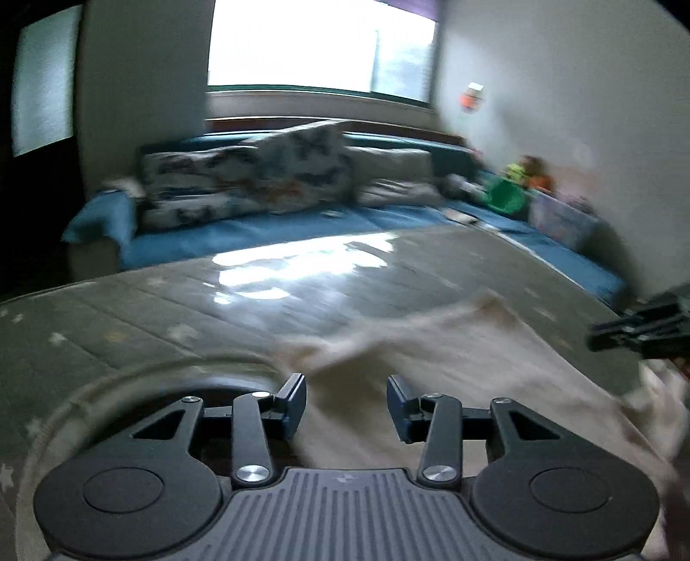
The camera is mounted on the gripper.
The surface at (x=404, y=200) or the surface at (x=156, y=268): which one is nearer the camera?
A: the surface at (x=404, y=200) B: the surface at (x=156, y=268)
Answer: B
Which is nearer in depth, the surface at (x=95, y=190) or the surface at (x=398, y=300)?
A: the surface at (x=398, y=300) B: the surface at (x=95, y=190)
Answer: A
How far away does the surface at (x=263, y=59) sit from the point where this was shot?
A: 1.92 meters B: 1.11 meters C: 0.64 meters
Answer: A
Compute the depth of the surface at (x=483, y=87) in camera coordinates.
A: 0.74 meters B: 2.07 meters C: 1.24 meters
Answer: B
